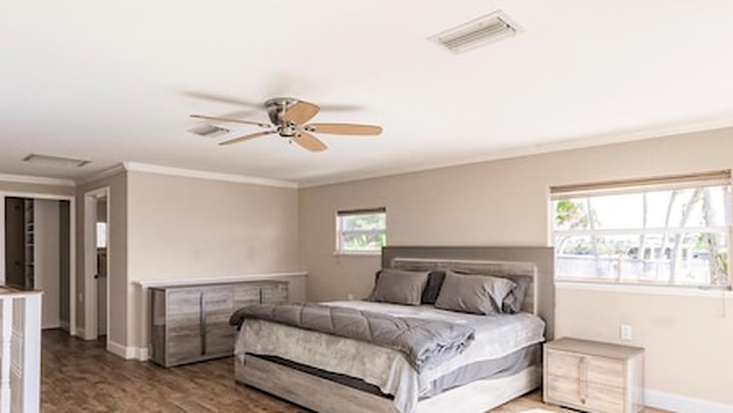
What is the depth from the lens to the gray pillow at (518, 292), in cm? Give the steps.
Edges: (518, 274), (518, 313)
Physical size across the line of sight: about 35.5 cm
Size in pixels = 313 - 274 = 39 px
Focal length: about 490 px
Distance = focal length * physical size / size in pixels = 490 * 35.5 / 39 = 446.0 cm
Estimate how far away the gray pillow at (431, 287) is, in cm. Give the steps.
Edges: (438, 270), (427, 304)
Physical size across the line of sight: about 36.8 cm
Size in pixels = sqrt((438 - 427)^2 + (304 - 270)^2) = 36 px
Distance = focal length * physical size / size in pixels = 490 * 36.8 / 36 = 500.9 cm
